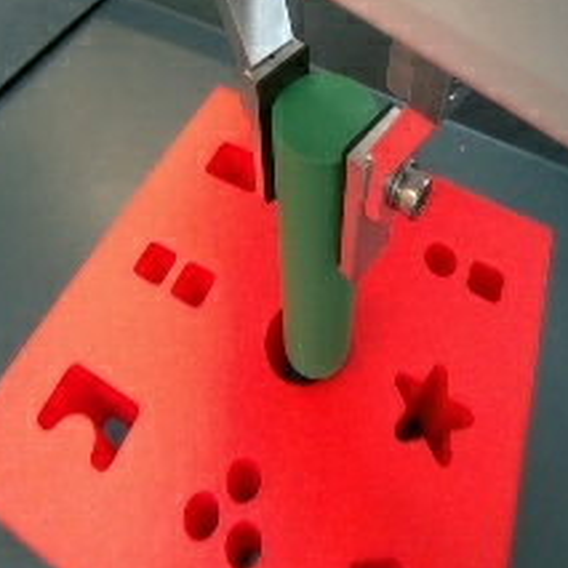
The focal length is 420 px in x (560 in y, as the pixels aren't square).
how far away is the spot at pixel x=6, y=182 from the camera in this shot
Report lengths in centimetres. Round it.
Roughly 32 centimetres.

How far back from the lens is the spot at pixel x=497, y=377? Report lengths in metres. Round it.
It's roughly 0.19 metres from the lens.

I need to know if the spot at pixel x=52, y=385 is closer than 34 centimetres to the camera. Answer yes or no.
Yes.

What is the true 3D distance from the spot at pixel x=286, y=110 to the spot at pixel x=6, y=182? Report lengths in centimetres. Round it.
Straight line: 29 centimetres.

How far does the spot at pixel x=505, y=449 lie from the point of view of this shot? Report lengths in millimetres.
About 179 millimetres.

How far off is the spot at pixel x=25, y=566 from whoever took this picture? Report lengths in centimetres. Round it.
I'd say 21 centimetres.

